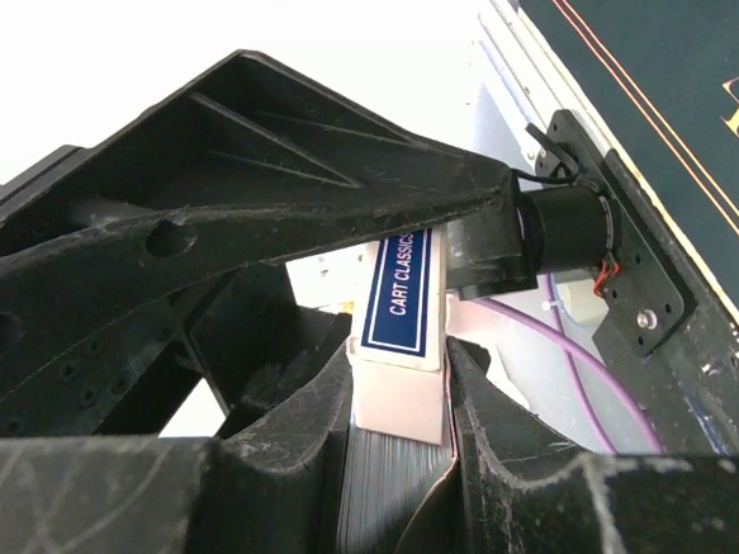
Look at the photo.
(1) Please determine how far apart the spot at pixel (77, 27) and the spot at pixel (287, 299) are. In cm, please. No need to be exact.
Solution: 44 centimetres
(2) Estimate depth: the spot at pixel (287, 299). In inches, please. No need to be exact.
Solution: 8 inches
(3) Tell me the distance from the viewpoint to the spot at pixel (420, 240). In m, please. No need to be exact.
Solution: 0.13 metres
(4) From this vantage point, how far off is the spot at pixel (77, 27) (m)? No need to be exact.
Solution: 0.51 metres
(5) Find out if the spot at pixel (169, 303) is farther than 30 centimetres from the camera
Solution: No
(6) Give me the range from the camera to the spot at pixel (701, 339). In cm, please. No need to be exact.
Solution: 32 centimetres
